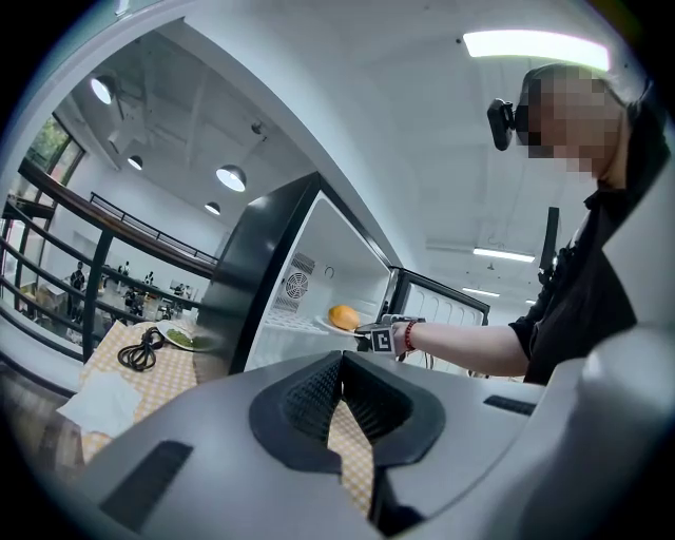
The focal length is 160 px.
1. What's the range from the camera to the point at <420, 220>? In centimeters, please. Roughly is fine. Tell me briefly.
The point at <420, 220> is at a depth of 339cm.
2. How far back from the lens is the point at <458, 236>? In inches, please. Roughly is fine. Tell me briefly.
In camera coordinates, the point at <458, 236> has a depth of 134in.
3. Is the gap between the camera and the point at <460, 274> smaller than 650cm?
Yes
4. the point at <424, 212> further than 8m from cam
No
